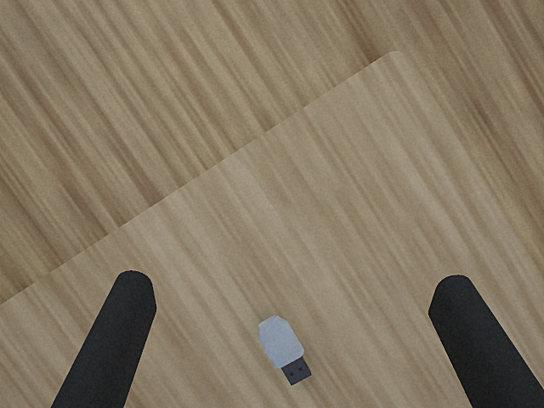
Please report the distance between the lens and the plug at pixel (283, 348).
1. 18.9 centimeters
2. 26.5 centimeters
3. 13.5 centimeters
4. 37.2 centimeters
1
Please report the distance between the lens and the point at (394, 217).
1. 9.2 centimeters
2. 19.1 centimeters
2
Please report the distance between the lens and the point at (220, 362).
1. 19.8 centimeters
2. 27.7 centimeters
1
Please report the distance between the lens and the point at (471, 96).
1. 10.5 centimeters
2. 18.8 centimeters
2
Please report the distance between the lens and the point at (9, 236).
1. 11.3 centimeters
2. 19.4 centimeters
2
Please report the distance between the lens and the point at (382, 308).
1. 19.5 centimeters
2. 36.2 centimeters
1
